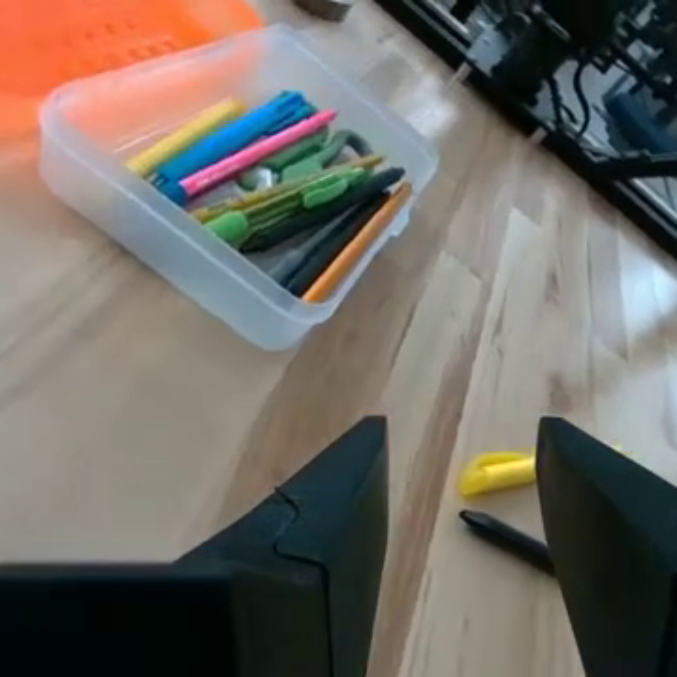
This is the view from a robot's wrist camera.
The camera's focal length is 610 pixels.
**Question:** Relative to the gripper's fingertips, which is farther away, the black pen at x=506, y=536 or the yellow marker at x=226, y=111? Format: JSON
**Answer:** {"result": "yellow marker"}

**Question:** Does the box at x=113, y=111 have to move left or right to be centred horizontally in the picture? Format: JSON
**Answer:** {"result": "right"}

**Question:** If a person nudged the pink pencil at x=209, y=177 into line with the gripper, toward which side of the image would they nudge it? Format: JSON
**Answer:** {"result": "right"}

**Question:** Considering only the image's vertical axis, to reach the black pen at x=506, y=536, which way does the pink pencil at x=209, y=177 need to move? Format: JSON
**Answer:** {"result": "down"}

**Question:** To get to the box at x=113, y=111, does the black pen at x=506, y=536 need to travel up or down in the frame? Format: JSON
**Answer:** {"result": "up"}

